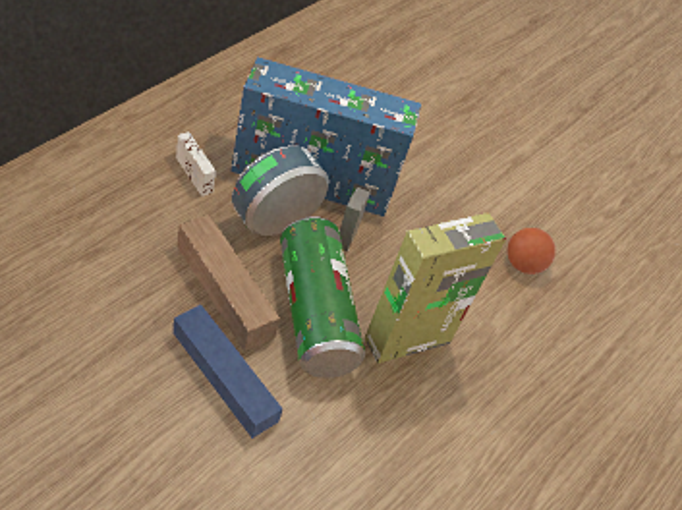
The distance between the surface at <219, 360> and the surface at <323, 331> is 0.086 metres.
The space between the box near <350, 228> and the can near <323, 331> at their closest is 0.008 metres.
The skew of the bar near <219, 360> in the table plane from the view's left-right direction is 51°.
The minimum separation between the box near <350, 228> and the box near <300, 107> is 0.027 metres.
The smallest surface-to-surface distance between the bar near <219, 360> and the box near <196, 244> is 0.014 metres.
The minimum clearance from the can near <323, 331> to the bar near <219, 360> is 0.036 metres.
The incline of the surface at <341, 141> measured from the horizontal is 90°.
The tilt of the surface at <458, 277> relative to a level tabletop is 90°.
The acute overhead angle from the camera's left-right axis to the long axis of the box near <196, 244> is 56°.
